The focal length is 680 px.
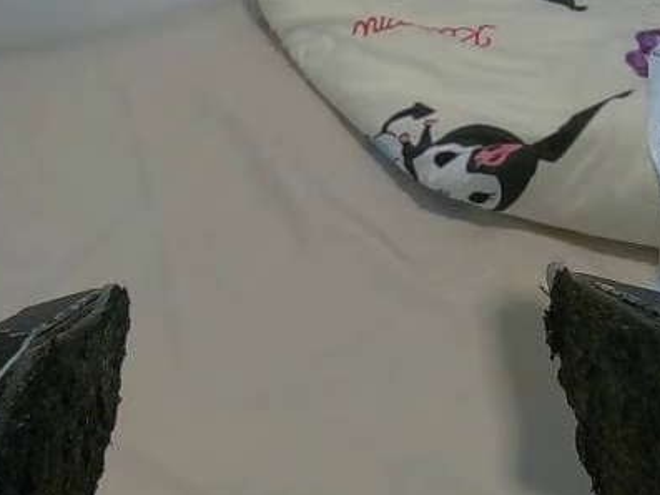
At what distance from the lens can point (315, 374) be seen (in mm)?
469

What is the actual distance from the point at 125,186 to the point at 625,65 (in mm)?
472

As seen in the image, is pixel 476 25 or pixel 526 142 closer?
pixel 526 142

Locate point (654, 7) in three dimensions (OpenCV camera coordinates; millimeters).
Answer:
(326, -243, 705)

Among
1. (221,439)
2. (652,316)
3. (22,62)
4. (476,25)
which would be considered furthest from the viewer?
(22,62)

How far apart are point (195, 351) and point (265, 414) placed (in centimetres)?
7.6

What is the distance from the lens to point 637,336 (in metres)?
0.083

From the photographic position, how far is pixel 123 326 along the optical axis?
0.105 m

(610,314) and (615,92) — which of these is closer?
(610,314)

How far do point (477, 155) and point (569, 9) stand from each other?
0.285m

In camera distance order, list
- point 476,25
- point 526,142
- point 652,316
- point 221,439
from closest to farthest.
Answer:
point 652,316
point 221,439
point 526,142
point 476,25

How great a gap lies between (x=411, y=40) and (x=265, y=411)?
41.1cm

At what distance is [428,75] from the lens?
63.2 centimetres

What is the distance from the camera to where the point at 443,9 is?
28.53 inches

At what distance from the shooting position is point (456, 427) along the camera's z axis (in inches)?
17.15

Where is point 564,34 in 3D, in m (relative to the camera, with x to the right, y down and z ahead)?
(0.228, -0.209, 0.677)

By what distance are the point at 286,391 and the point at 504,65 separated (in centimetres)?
37.3

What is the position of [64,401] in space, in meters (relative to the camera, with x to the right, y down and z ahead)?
(-0.032, 0.018, 0.078)

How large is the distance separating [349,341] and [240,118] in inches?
12.12

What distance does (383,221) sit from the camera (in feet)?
1.863

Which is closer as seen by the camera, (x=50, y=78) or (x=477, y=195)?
(x=477, y=195)

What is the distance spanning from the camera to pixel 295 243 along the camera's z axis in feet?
1.833

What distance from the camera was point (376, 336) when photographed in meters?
0.489
